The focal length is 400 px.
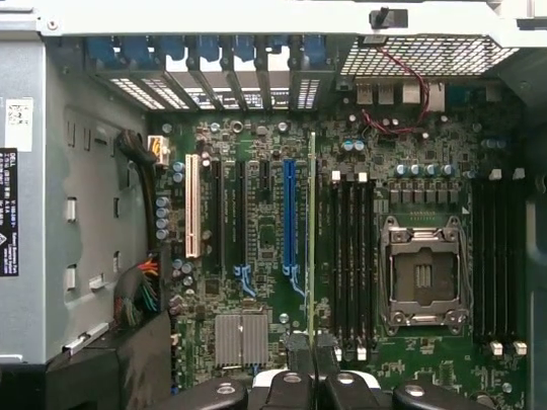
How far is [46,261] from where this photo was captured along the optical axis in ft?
0.676

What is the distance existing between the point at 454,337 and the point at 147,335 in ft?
0.834

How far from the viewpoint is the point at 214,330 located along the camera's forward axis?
0.348m

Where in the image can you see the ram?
(312, 235)

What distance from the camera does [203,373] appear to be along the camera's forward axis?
34.9cm

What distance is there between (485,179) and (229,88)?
23.1cm

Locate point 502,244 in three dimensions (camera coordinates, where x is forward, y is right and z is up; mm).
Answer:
(339, 201, -35)

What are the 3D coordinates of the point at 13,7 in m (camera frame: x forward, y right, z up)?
(0.203, -0.131, 0.100)

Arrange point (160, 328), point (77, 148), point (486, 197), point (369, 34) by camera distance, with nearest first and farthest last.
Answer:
point (369, 34), point (77, 148), point (160, 328), point (486, 197)

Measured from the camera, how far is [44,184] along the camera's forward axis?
20.5 cm

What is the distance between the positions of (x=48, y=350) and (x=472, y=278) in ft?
1.042

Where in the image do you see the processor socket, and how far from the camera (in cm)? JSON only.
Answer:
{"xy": [422, 274], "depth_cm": 34.1}

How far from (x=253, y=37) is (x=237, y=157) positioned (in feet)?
0.435

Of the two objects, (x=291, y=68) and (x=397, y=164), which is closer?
(x=291, y=68)

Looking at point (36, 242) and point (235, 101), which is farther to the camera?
point (235, 101)

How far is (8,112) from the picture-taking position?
20.4cm

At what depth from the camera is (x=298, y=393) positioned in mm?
93

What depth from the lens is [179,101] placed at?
0.314 meters

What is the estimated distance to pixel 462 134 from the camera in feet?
1.122
